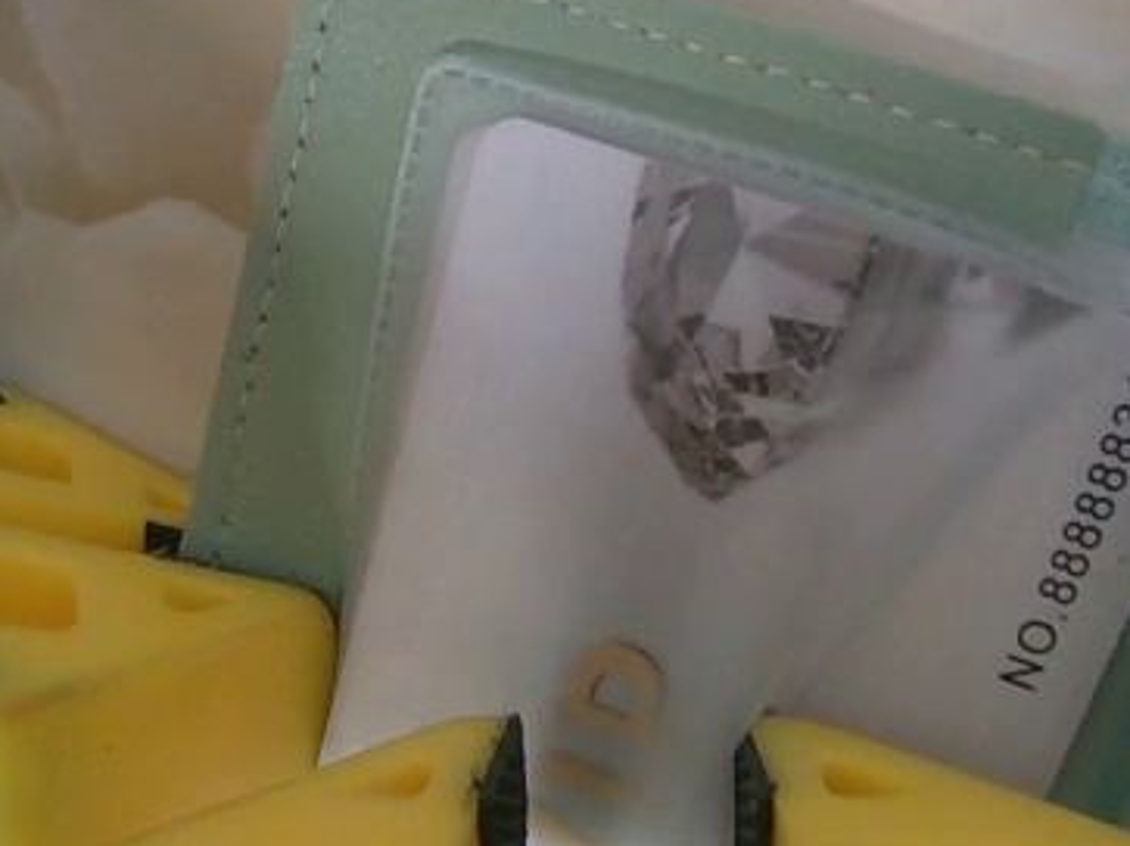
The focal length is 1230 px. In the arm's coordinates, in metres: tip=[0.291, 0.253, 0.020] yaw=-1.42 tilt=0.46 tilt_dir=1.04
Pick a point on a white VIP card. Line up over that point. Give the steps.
White VIP card: at (739, 455)
Going straight down, the gripper lands at: (641, 758)
Error right in the picture ≈ 0.008 m
Error up in the picture ≈ 0.025 m
Picture right, in the arm's axes = (cos(yaw), sin(yaw)) = (cos(-1.42), sin(-1.42)) = (0.150, -0.989)
Picture up, in the arm's axes = (-sin(yaw), cos(yaw)) = (0.989, 0.150)
Move = error right × picture right + error up × picture up = 0.008 × (0.150, -0.989) + 0.025 × (0.989, 0.150) = (0.026, -0.004) m
New position = tip + move = (0.291, 0.253) + (0.026, -0.004) = (0.317, 0.249) m
Length of the move = √(0.026² + (-0.004)²) = 0.026 m
Lined up already (within 0.02 m)? 0.026 ≥ 0.02, so no
